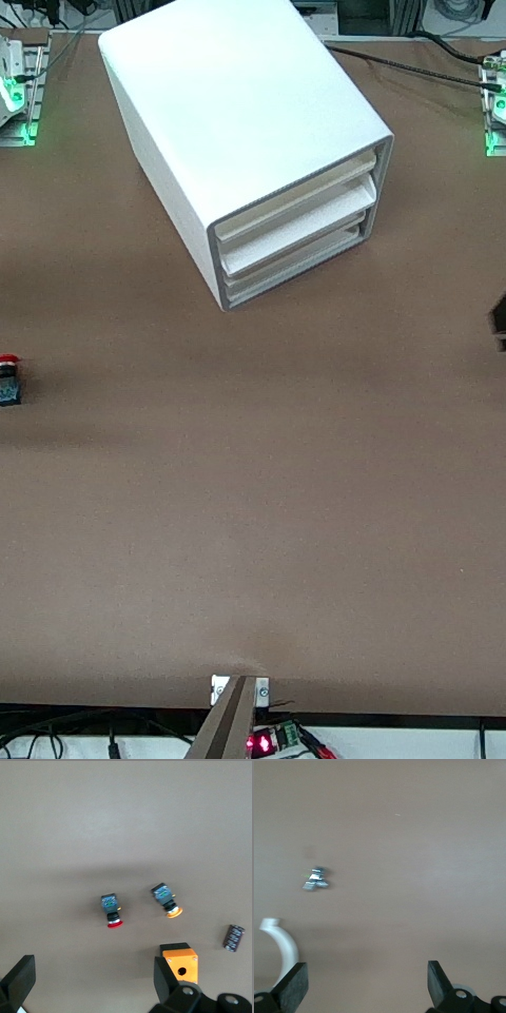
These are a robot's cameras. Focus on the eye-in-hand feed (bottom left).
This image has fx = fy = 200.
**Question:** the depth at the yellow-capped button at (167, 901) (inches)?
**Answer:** From the lens, the yellow-capped button at (167, 901) is about 18.5in away.

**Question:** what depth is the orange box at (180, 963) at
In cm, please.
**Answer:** The depth of the orange box at (180, 963) is 46.5cm.

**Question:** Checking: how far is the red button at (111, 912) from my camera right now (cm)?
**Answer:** Seen from the camera, the red button at (111, 912) lies at a depth of 47.7cm.

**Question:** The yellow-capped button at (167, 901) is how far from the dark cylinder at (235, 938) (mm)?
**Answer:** From the dark cylinder at (235, 938) to the yellow-capped button at (167, 901) it is 196mm.

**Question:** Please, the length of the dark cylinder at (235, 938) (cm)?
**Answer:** Judging from the image, the dark cylinder at (235, 938) is about 6.7cm long.

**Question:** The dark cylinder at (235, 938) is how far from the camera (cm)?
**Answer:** In this image, the depth of the dark cylinder at (235, 938) is roughly 49.1cm.

